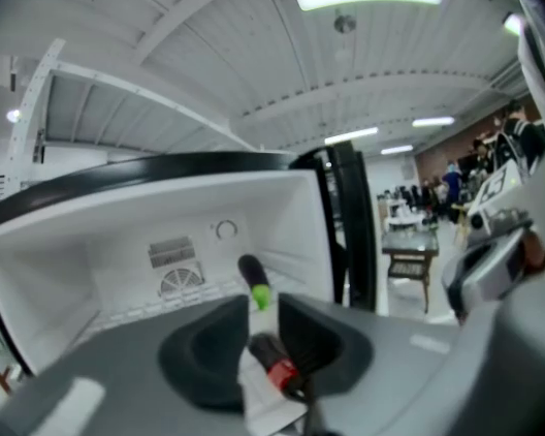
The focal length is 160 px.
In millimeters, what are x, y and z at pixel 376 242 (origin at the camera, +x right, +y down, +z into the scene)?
(124, 29, 169)

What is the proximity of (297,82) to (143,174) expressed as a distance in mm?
2547

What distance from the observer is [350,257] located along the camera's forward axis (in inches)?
6.84

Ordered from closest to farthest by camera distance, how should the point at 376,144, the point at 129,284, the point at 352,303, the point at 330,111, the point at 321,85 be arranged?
the point at 352,303
the point at 129,284
the point at 321,85
the point at 330,111
the point at 376,144

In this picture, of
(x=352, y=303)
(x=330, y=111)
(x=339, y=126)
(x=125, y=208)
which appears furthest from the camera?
(x=339, y=126)

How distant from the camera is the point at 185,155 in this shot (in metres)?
0.108

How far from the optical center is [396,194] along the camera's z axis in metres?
4.256

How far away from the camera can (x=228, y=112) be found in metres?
2.032

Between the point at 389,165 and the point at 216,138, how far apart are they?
5987 mm

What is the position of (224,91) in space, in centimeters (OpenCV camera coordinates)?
(-62.1, -171.3, 169.8)

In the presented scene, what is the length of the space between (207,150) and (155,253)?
1311mm

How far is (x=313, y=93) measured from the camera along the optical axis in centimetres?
198.5

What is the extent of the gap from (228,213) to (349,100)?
3.262 meters

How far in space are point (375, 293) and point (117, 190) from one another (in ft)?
0.933

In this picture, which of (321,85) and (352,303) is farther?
(321,85)

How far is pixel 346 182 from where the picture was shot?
0.530 ft

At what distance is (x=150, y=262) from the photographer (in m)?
0.239

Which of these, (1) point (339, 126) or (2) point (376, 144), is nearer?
(1) point (339, 126)

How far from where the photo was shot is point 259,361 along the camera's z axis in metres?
0.275

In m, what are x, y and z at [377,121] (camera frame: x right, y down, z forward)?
(2.647, -2.394, 3.159)

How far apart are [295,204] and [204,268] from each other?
0.226 m

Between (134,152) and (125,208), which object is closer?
(125,208)

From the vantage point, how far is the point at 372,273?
0.166 m
